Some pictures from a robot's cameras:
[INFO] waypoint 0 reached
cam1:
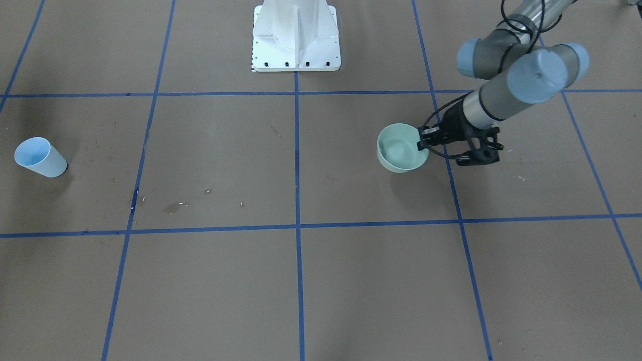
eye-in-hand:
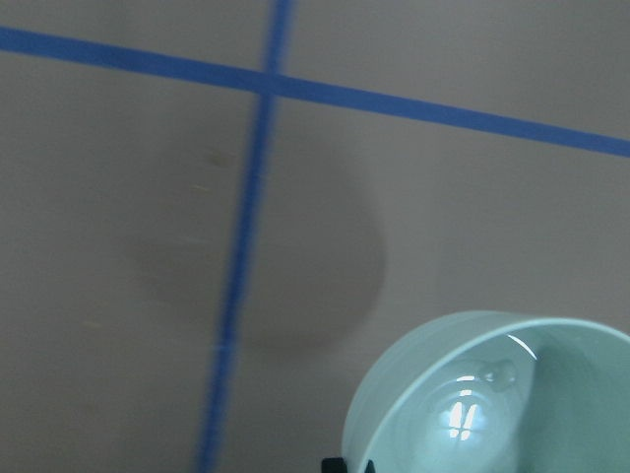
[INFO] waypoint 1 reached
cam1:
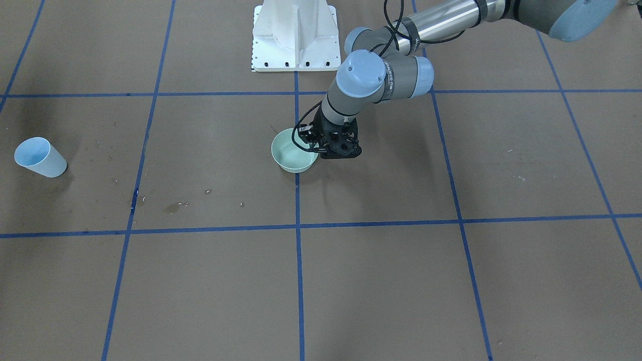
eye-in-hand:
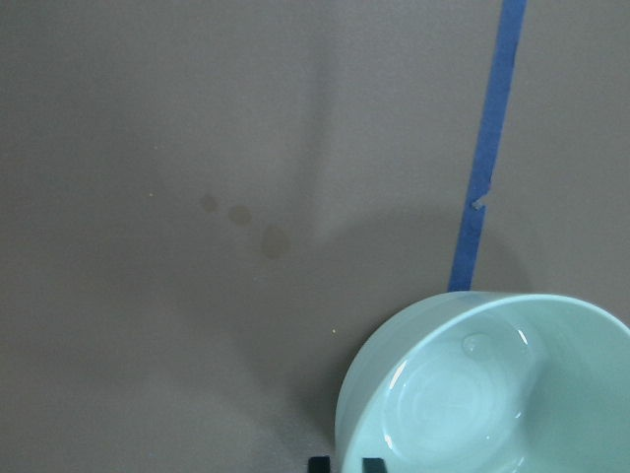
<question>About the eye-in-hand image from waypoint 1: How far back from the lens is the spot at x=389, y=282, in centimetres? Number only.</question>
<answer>17.9</answer>
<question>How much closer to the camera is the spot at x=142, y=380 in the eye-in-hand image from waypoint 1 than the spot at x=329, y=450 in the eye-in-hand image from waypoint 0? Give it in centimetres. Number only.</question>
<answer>10.3</answer>
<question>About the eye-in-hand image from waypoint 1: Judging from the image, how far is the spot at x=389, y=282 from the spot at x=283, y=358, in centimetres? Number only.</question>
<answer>5.0</answer>
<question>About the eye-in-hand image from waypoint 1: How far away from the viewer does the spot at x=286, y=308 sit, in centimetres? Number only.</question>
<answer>17.2</answer>
